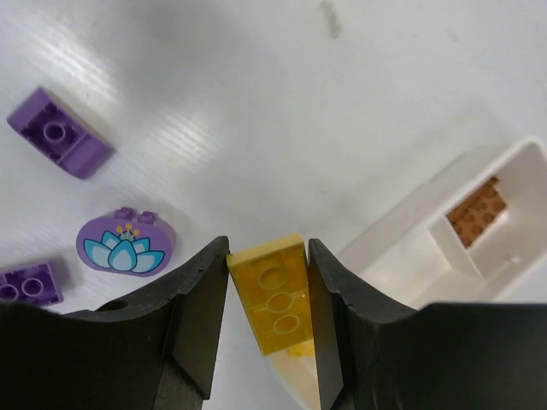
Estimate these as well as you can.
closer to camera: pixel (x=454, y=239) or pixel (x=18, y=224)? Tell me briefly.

Looks like pixel (x=18, y=224).

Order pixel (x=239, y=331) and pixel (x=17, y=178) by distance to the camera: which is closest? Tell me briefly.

Pretty sure it's pixel (x=17, y=178).

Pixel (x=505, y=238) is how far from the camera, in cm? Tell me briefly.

Roughly 30.9 cm.

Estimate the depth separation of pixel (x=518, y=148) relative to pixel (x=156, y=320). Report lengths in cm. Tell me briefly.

by 18.9 cm

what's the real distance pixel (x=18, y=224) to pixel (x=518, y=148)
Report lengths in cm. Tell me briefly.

Just about 37.9 cm.

